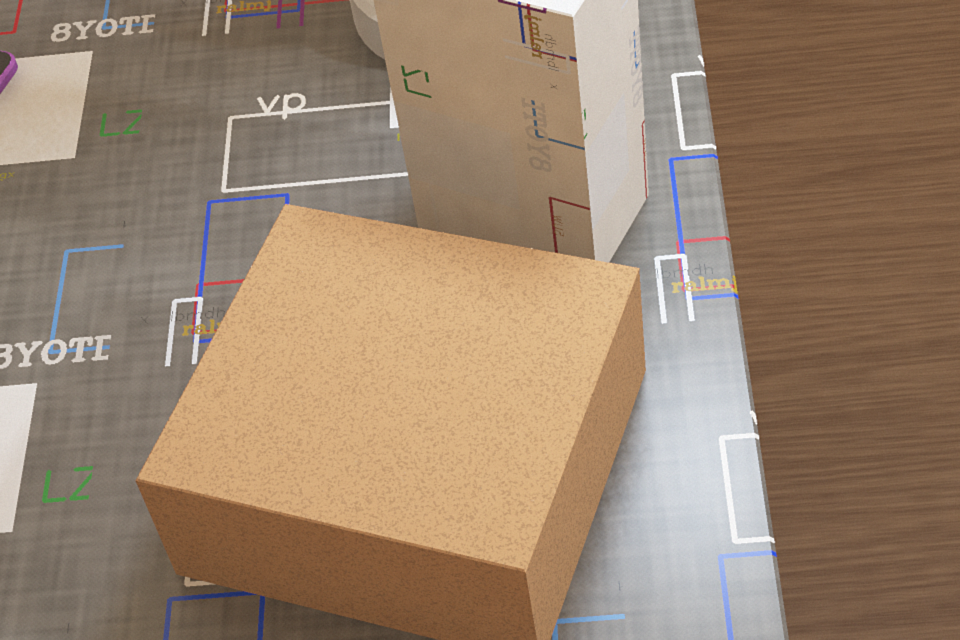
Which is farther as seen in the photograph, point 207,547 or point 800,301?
point 800,301

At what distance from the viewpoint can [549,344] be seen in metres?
0.781

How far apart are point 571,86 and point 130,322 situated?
0.261 m

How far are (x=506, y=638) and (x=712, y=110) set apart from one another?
1.314 meters

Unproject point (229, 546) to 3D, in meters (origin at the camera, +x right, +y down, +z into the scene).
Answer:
(-0.105, 0.095, 0.777)

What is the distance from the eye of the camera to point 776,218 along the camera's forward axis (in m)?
1.889

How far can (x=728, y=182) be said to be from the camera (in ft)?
6.327

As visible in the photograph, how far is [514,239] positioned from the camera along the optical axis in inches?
35.49

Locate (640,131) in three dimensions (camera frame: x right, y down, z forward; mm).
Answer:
(77, -91, 890)

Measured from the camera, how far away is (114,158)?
3.249ft

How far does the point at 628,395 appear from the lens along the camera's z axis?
832 mm

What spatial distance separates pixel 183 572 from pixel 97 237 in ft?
0.722

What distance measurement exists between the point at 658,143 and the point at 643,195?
0.044m

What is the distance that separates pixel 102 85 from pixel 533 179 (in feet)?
0.973

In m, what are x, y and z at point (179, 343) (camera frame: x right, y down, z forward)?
(-0.146, 0.011, 0.901)

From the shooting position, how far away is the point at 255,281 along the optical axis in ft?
2.697

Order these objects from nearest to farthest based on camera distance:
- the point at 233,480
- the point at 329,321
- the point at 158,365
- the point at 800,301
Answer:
the point at 233,480 < the point at 329,321 < the point at 158,365 < the point at 800,301

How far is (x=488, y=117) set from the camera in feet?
2.762

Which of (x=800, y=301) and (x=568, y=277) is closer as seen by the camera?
(x=568, y=277)

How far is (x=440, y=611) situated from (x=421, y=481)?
0.188ft

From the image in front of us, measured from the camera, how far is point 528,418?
757 mm

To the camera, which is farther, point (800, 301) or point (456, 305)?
point (800, 301)

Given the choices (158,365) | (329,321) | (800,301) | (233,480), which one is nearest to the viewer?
(233,480)
